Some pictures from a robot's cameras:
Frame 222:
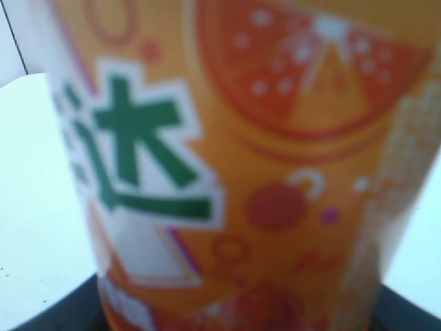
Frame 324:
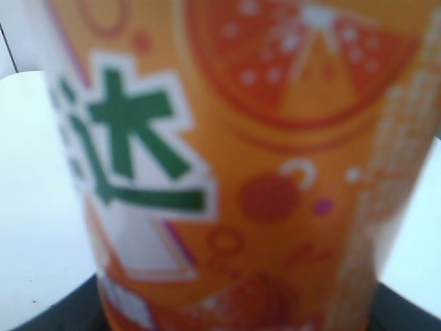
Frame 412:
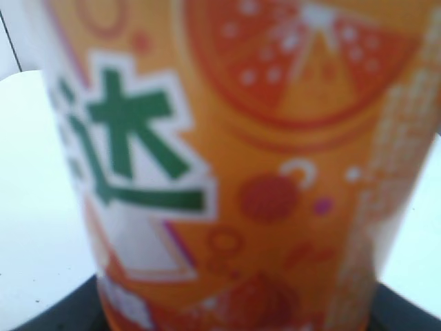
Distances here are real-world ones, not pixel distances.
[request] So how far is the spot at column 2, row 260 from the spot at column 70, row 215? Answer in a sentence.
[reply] That's roughly 0.054 m.
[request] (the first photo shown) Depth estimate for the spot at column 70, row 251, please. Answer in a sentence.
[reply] I'd say 0.242 m.
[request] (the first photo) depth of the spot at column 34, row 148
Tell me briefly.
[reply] Roughly 0.381 m.
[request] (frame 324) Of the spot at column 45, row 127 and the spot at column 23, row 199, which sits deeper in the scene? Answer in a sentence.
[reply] The spot at column 45, row 127 lies farther out.
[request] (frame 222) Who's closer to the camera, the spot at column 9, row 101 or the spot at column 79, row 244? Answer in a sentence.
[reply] It looks like the spot at column 79, row 244 is nearer.
